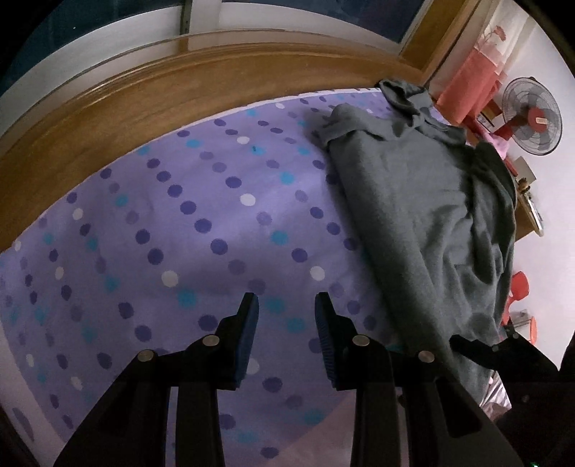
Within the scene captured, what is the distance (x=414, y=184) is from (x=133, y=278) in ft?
1.032

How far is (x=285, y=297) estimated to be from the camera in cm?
15.0

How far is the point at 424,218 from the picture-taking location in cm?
22.4

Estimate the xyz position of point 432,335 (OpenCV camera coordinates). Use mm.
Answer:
(120, 76, 142)

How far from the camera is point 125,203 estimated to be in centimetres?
14.2

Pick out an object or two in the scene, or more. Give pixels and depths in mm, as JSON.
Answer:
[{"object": "purple dotted bedsheet", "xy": [187, 230], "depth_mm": 150}]

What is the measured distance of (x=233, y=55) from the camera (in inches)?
5.92

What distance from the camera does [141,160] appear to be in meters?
0.158

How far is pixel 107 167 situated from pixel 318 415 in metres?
0.266

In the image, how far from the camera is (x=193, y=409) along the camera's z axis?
0.046m

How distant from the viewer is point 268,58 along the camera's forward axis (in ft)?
0.582

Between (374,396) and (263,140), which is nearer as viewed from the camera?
(374,396)

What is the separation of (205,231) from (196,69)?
148mm

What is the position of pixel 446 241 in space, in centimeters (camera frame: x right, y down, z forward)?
(19.2, -0.1, 21.5)

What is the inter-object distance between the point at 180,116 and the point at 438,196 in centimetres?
33.3

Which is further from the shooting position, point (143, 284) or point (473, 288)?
point (473, 288)

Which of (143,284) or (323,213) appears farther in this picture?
(323,213)

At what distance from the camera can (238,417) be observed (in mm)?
107
